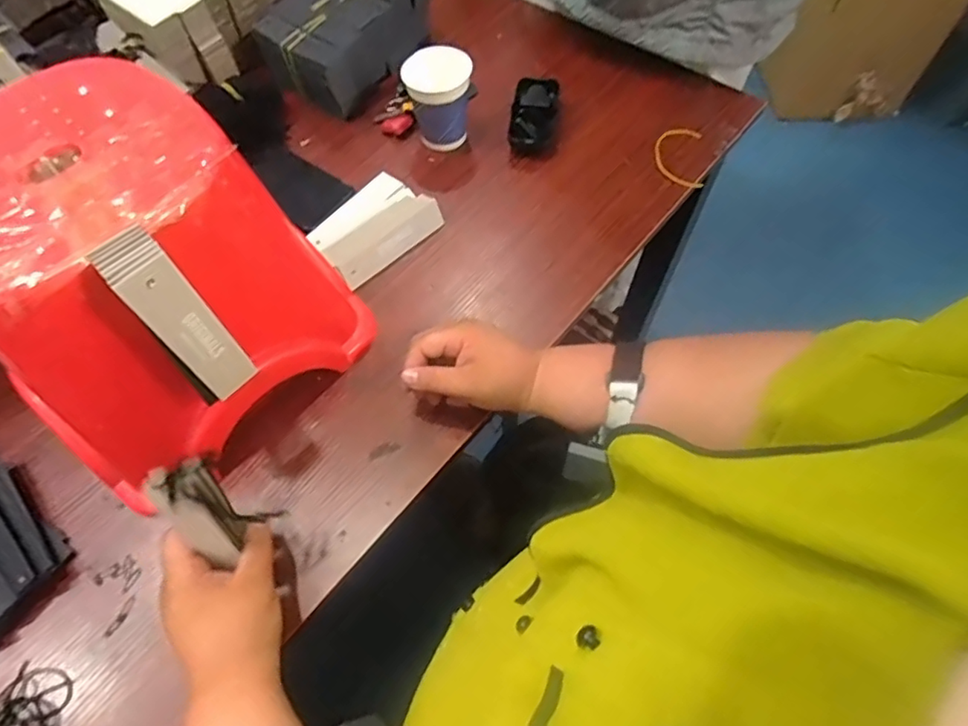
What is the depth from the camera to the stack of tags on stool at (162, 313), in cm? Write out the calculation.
Edge pixels: (111, 238), (237, 391)
True size across the view ≈ 12.5 cm
Size in the image = √((237 - 111)² + (391 - 238)²) = 198 px
Focal length ≈ 580 px
Distance = focal length × true size / size in the image = 580 × 12.5 / 198 = 36.6 cm
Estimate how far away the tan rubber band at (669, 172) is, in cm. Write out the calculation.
Edge pixels: (683, 128), (683, 187)
True size across the view ≈ 6.9 cm
Size in the image = 187 - 128 = 59 px
Distance = focal length × true size / size in the image = 580 × 6.9 / 59 = 67.8 cm
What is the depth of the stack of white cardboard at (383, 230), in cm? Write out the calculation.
Edge pixels: (342, 276), (434, 198)
True size across the view ≈ 12.7 cm
Size in the image = √((434 - 342)² + (276 - 198)²) = 121 px
Distance = focal length × true size / size in the image = 580 × 12.7 / 121 = 60.9 cm
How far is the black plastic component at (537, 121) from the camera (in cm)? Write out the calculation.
Edge pixels: (539, 78), (529, 156)
True size across the view ≈ 9.4 cm
Size in the image = √((539 - 529)² + (156 - 78)²) = 79 px
Distance = focal length × true size / size in the image = 580 × 9.4 / 79 = 69.0 cm
